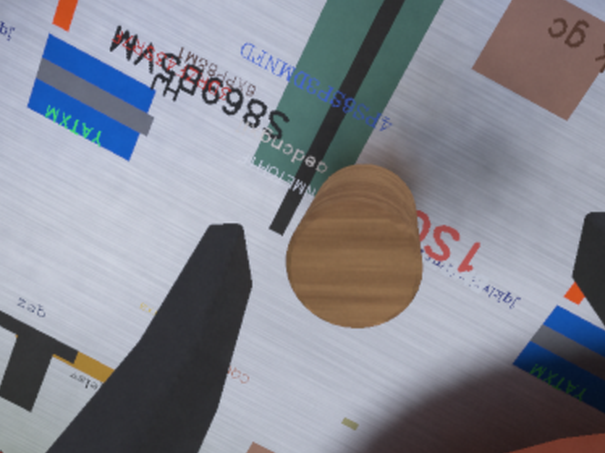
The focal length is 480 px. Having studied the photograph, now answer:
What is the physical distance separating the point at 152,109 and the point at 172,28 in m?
0.022

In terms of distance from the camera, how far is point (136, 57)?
13.0cm

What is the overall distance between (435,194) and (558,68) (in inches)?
1.69

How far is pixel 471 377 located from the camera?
143mm

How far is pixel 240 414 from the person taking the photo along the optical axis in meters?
0.163

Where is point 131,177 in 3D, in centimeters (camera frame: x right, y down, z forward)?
(-4.9, -1.4, 14.2)

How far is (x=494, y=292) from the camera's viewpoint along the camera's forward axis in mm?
133

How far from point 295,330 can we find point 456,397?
5.3 cm

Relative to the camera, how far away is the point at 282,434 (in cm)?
16.2

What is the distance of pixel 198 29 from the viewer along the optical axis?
0.124 m

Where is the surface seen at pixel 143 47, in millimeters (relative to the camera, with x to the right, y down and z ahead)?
(-42, -47, 128)

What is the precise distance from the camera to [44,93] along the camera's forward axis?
0.138 meters

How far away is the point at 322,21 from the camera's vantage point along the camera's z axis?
0.118 metres

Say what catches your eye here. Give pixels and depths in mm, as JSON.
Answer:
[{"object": "cylinder", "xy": [358, 249], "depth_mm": 96}]
